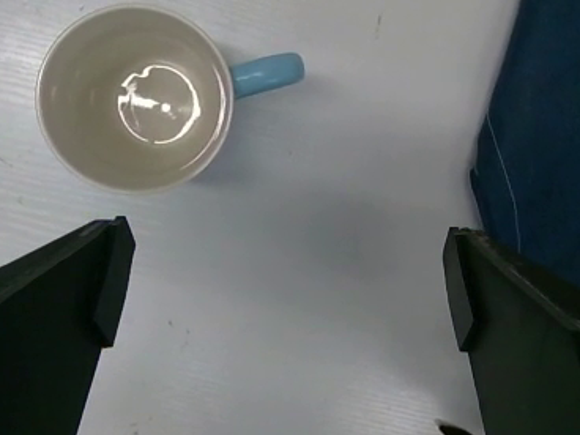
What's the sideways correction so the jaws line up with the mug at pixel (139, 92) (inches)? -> 3.7 inches left
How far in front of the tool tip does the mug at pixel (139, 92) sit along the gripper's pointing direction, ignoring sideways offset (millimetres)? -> 179 millimetres
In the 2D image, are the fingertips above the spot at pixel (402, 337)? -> yes
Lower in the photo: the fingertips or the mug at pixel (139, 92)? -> the fingertips
